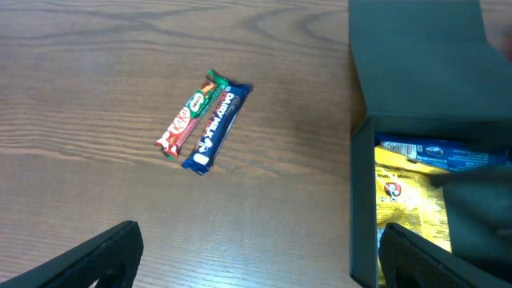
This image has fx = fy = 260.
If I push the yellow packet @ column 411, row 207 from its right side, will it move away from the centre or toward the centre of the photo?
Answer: toward the centre
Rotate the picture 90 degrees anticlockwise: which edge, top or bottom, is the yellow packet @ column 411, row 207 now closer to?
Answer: top
